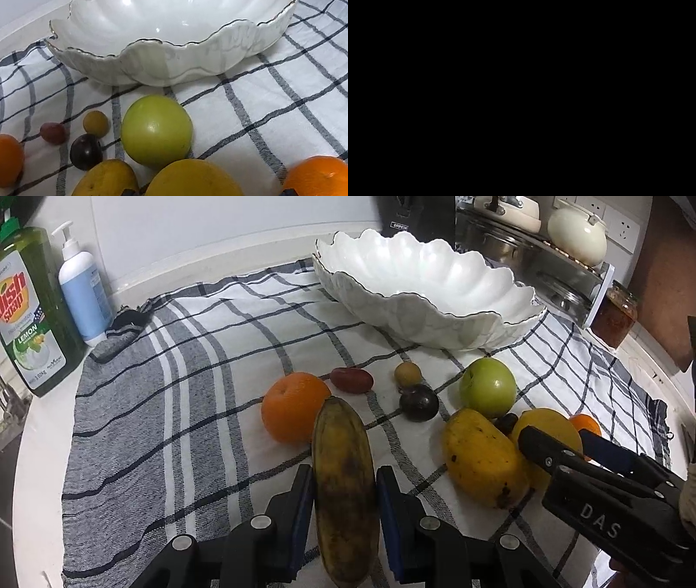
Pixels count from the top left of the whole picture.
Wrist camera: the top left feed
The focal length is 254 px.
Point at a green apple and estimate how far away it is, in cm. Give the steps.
Pixel: (157, 130)
Opposite edges: (122, 146), (188, 115)
Apparent size = √((188 − 122)² + (146 − 115)²) = 73 px
True size ≈ 4.7 cm
Depth = focal length × true size ÷ apparent size = 254 × 4.7 ÷ 73 = 16.4 cm
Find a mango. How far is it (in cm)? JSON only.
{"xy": [100, 192], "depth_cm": 12.9}
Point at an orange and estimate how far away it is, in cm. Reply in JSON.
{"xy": [323, 192], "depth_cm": 11.6}
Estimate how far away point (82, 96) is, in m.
0.24
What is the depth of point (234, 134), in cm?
19.1
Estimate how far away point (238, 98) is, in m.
0.22
